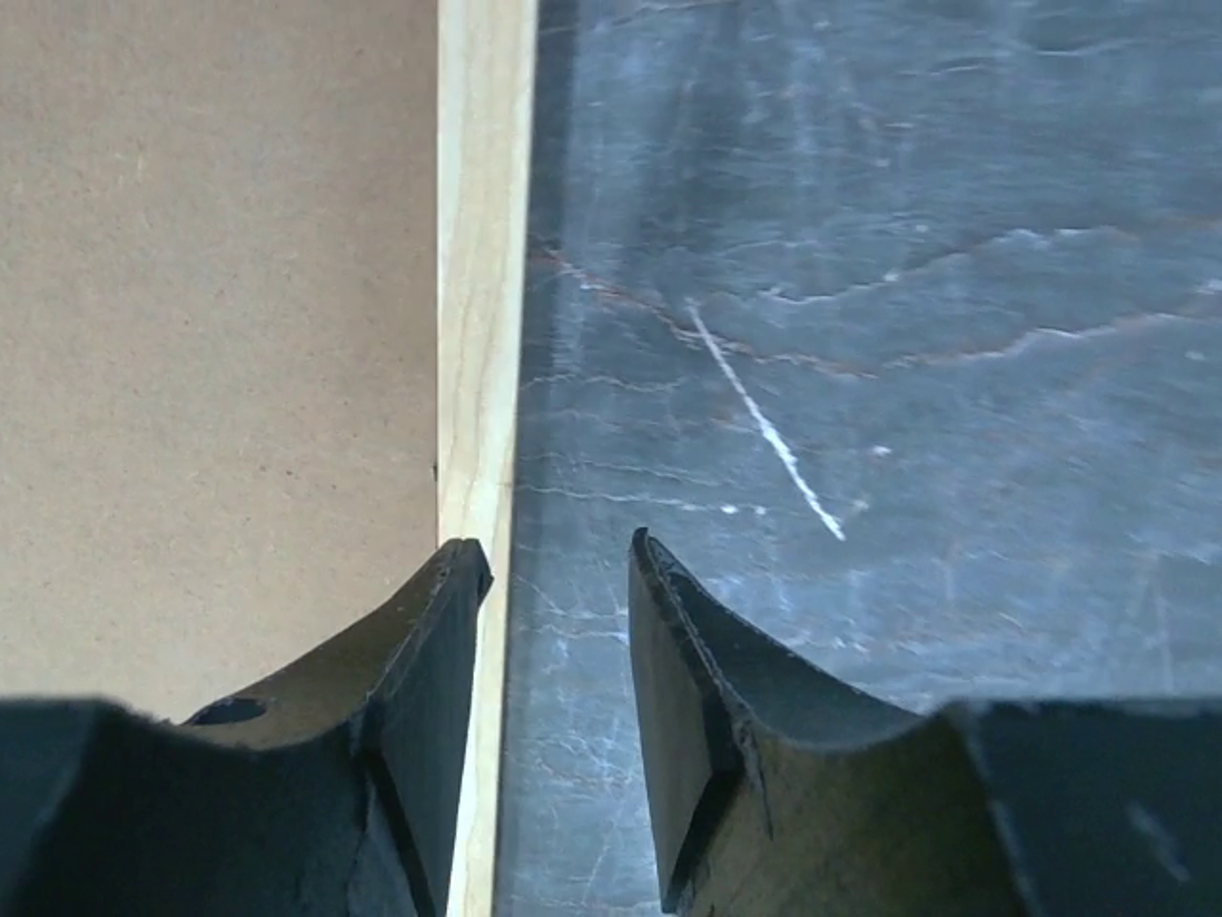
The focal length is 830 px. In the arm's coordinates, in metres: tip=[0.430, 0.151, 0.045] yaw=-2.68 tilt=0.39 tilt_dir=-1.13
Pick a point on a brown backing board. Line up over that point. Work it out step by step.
Brown backing board: pixel (96, 358)
Spot straight below the gripper: (552, 458)
Offset right in the picture ≈ -0.092 m
Offset up in the picture ≈ 0.026 m
Picture right, in the arm's axes = (cos(yaw), sin(yaw)) = (cos(-2.68), sin(-2.68)) = (-0.895, -0.445)
Picture up, in the arm's axes = (-sin(yaw), cos(yaw)) = (0.445, -0.895)
Move = offset right × picture right + offset up × picture up = -0.092 × (-0.895, -0.445) + 0.026 × (0.445, -0.895) = (0.094, 0.018) m
Goal = tip + move = (0.430, 0.151) + (0.094, 0.018) = (0.524, 0.169) m
Distance to move = √(0.094² + 0.018²) = 0.096 m
Lined up before the move (within 0.02 m)? 0.096 ≥ 0.02, so no
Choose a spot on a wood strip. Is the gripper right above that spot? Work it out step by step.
Wood strip: pixel (478, 119)
Spot straight below the gripper: (552, 458)
Offset right in the picture ≈ -0.013 m
Offset up in the picture ≈ 0.071 m
Picture right, in the arm's axes = (cos(yaw), sin(yaw)) = (cos(-2.68), sin(-2.68)) = (-0.895, -0.445)
Picture up, in the arm's axes = (-sin(yaw), cos(yaw)) = (0.445, -0.895)
Move = offset right × picture right + offset up × picture up = -0.013 × (-0.895, -0.445) + 0.071 × (0.445, -0.895) = (0.043, -0.058) m
Goal = tip + move = (0.430, 0.151) + (0.043, -0.058) = (0.473, 0.093) m
Distance to move = √(0.043² + (-0.058)²) = 0.072 m
Lined up (within 0.02 m)? 0.072 ≥ 0.02, so no
